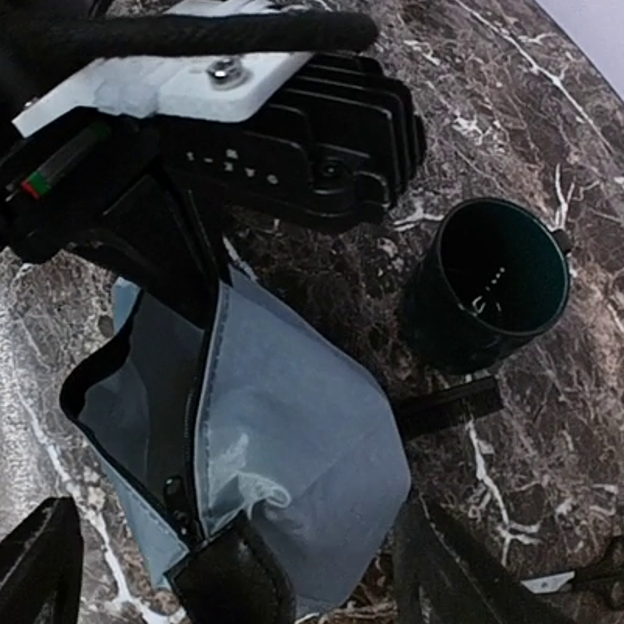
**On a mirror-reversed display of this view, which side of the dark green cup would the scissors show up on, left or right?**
left

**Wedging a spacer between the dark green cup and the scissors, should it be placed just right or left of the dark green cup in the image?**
right

